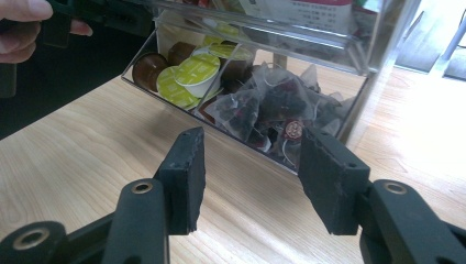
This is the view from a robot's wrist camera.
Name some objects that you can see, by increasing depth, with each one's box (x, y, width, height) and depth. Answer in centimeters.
- clear plastic wrapped packet: [206, 89, 53, 52], 23.3 cm
- brown coffee capsule: [132, 53, 36, 39], 29.7 cm
- brown coffee capsule: [168, 42, 28, 24], 31.3 cm

